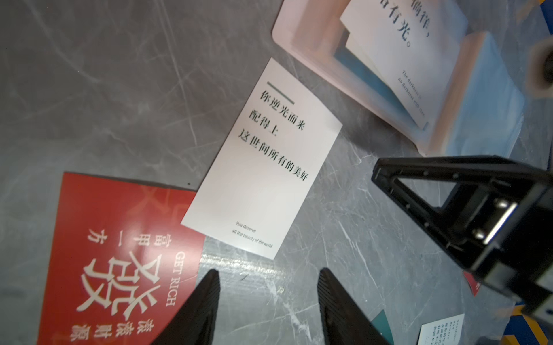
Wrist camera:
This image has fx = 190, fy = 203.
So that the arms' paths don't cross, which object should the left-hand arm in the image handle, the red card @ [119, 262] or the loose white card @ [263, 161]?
The red card

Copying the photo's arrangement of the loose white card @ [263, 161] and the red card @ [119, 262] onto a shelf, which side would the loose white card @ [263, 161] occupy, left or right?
Right

